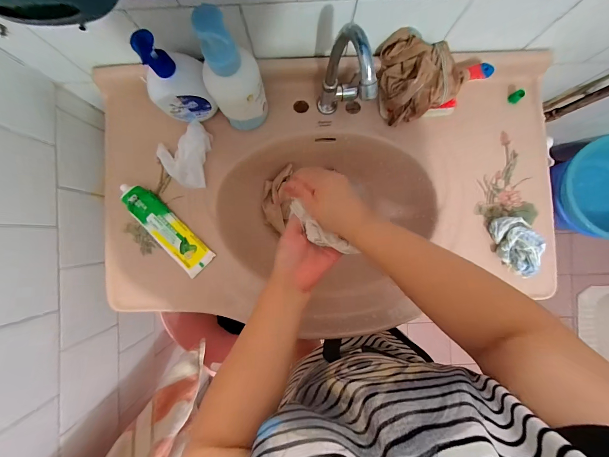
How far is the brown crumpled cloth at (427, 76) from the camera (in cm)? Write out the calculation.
Edge pixels: (407, 27), (407, 122)
Real span ≈ 16.3 cm
Span in pixels = 122 - 27 = 95 px
Focal length ≈ 260 px
Distance = focal length · real span / span in pixels = 260 · 16.3 / 95 = 44.6 cm
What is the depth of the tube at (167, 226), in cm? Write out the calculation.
Edge pixels: (122, 184), (204, 267)
Real span ≈ 20.9 cm
Span in pixels = √((204 - 122)² + (267 - 184)²) = 117 px
Distance = focal length · real span / span in pixels = 260 · 20.9 / 117 = 46.4 cm
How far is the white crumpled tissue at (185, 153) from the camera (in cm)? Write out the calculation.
Edge pixels: (193, 121), (193, 188)
Real span ≈ 12.3 cm
Span in pixels = 188 - 121 = 67 px
Distance = focal length · real span / span in pixels = 260 · 12.3 / 67 = 47.7 cm
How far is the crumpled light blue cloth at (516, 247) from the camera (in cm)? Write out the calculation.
Edge pixels: (491, 221), (539, 269)
Real span ≈ 11.7 cm
Span in pixels = √((539 - 491)² + (269 - 221)²) = 68 px
Distance = focal length · real span / span in pixels = 260 · 11.7 / 68 = 44.7 cm
